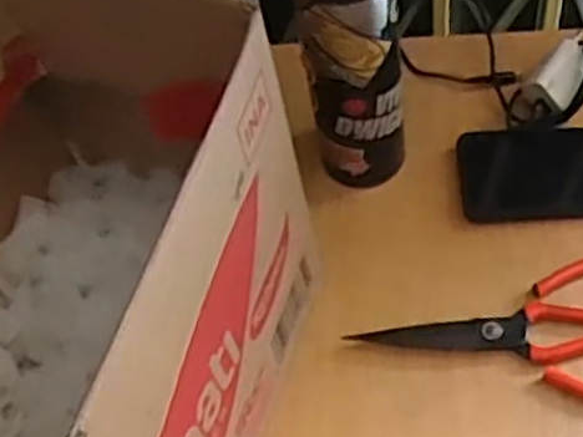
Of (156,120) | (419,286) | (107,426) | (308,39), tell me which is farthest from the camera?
(419,286)

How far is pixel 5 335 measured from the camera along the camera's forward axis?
1.820ft

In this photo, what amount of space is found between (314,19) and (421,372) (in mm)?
242

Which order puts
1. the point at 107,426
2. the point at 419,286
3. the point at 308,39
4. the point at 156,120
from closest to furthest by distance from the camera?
1. the point at 107,426
2. the point at 156,120
3. the point at 308,39
4. the point at 419,286

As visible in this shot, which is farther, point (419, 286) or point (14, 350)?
point (419, 286)

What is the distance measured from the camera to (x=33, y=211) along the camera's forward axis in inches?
22.34

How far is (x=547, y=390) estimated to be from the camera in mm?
576

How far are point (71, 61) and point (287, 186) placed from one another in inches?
5.27

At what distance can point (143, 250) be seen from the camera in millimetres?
554

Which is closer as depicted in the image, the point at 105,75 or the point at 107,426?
the point at 107,426

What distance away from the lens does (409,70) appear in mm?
723

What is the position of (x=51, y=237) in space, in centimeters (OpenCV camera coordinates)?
(-14.3, 1.2, 57.3)

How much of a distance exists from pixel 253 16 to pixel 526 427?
319mm

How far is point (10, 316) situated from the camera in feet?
1.81

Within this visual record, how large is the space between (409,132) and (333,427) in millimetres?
239

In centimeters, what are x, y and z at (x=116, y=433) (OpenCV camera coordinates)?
(-6.9, 8.7, 36.8)

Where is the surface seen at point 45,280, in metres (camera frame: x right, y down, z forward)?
(-0.148, 0.039, 0.574)

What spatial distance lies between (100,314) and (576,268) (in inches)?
12.65

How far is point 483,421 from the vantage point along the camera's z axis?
22.68 inches

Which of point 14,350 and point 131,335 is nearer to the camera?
point 131,335

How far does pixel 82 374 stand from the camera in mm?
547

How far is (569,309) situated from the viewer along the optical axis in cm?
60.0

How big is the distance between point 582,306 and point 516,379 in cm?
7.2
